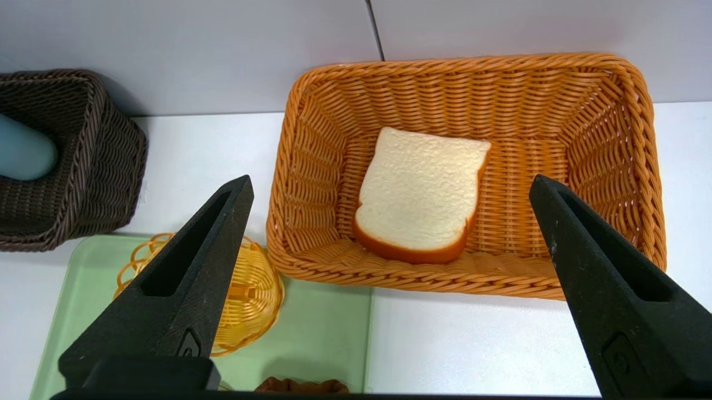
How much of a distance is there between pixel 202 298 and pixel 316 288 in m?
0.30

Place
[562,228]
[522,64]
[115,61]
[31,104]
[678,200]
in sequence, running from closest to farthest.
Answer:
[562,228], [522,64], [678,200], [115,61], [31,104]

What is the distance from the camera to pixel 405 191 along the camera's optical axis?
318 millimetres

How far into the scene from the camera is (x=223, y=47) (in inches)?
13.10

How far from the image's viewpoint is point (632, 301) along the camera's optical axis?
7.0cm

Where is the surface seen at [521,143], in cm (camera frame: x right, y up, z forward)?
(16.2, 5.9, 35.9)

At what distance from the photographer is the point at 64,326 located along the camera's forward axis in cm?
42.9

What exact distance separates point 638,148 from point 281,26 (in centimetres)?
29.2

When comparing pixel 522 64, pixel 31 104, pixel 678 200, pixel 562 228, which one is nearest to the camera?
pixel 562 228

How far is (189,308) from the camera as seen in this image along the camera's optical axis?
0.07 m

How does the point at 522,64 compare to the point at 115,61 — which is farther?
the point at 115,61

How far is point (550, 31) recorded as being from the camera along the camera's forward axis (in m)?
0.28

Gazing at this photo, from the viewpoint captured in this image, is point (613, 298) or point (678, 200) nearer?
point (613, 298)

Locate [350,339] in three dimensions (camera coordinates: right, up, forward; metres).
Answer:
(-0.008, -0.134, 0.354)

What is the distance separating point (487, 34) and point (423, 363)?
0.29 m

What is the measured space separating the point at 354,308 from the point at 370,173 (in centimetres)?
13.7

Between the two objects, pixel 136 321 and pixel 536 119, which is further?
pixel 536 119

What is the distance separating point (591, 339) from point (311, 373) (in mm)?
319

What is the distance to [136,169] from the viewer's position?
0.45 m

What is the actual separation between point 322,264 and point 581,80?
263 mm

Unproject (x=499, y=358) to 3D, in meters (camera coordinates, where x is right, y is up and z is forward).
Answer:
(0.127, -0.141, 0.324)

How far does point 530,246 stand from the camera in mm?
332

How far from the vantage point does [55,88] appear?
405 mm
